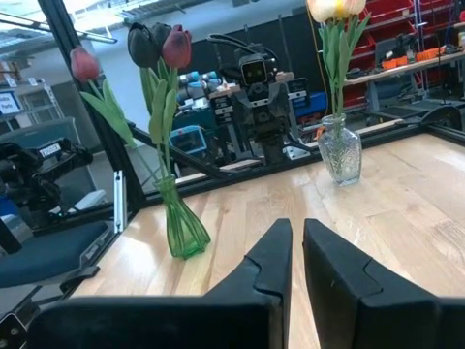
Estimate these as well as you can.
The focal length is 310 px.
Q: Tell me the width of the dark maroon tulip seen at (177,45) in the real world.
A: 0.033 m
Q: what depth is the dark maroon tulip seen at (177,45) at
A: 0.369 m
